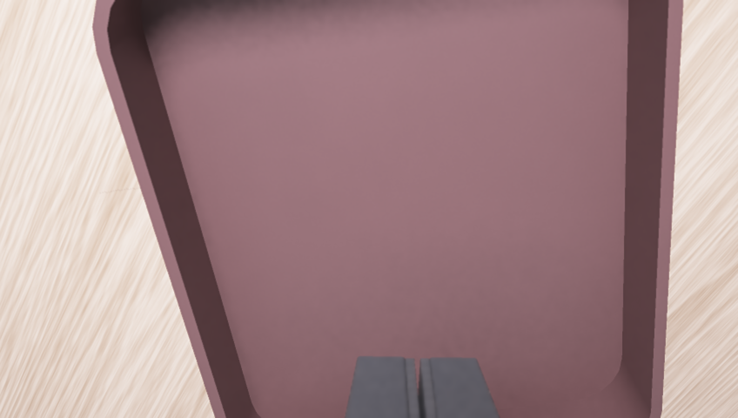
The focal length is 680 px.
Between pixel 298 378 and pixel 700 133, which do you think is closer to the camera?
pixel 700 133

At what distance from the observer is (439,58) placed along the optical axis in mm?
214

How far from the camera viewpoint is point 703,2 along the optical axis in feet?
0.688

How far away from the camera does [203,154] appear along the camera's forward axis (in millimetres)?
228

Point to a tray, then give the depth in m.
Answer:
[408,191], 0.234 m

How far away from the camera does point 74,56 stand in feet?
0.708

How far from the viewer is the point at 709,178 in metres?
0.236

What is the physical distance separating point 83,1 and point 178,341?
129 mm

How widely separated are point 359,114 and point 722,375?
0.600 ft

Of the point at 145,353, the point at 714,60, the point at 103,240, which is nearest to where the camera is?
the point at 714,60

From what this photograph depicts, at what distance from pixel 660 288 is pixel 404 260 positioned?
0.281 feet

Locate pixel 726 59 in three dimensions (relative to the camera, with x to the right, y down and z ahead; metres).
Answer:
(0.114, -0.048, 0.218)

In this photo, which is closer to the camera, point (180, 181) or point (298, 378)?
point (180, 181)

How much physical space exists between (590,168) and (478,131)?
4.1 centimetres

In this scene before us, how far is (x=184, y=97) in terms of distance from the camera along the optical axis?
21.9cm

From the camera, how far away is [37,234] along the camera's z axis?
24.4 centimetres

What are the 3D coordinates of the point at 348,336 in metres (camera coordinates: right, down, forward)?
(-0.008, 0.049, 0.261)

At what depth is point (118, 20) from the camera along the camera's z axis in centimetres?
18.8
